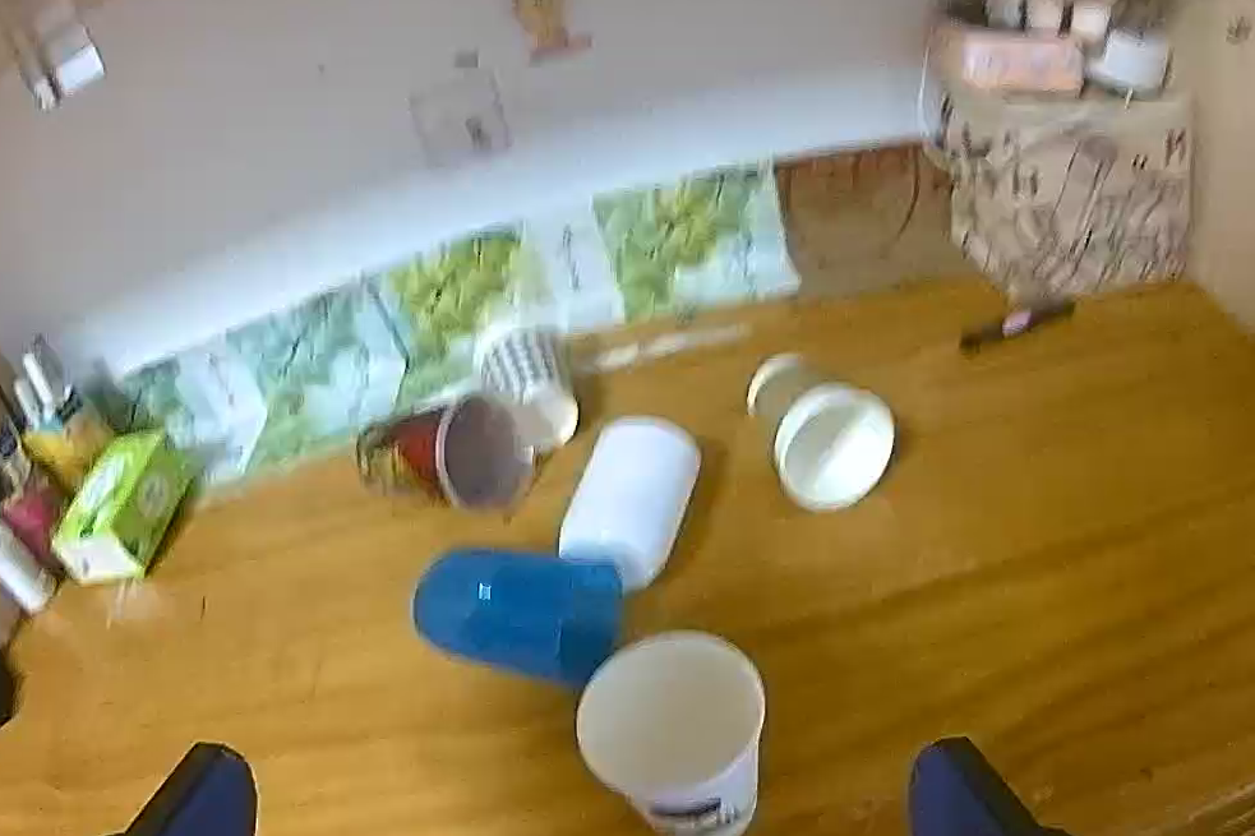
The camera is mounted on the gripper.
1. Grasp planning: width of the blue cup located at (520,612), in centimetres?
Approximately 6.1 cm.
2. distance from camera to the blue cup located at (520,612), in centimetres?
Somewhere near 38.4 cm.
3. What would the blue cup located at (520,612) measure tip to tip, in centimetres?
Looks like 11.0 cm.
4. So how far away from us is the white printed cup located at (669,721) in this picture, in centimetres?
Somewhere near 28.8 cm.
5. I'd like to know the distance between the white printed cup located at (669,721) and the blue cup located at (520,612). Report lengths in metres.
approx 0.119 m
